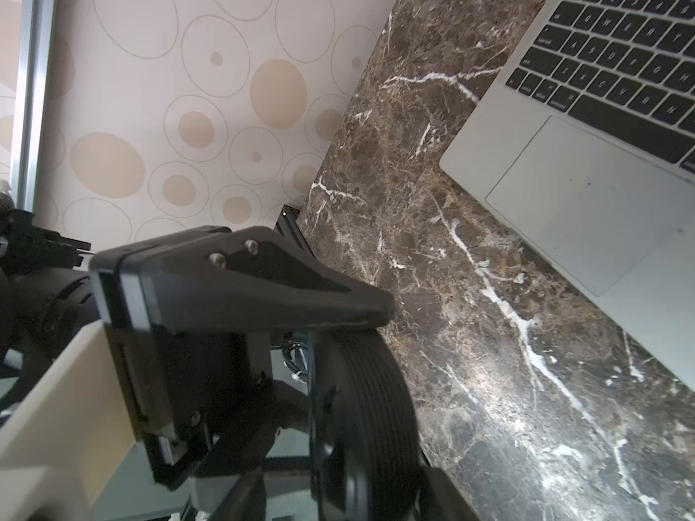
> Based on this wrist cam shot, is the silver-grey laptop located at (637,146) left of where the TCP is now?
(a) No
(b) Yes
a
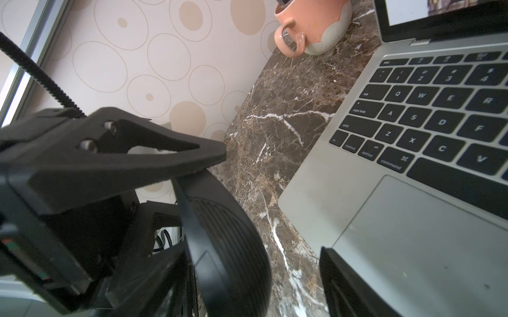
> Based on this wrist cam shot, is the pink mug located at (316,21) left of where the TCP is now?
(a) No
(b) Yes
a
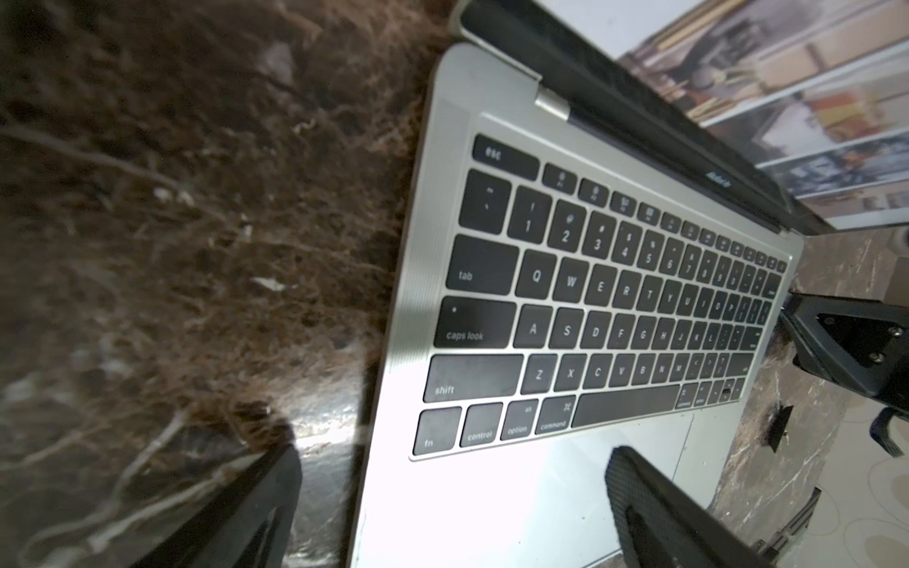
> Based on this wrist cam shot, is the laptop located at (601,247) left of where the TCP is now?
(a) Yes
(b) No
b
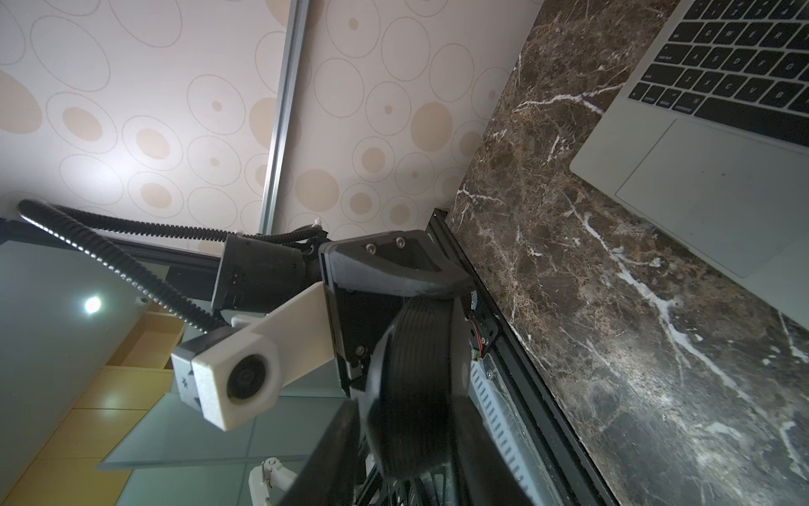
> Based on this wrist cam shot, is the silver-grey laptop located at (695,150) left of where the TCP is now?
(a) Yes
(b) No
b
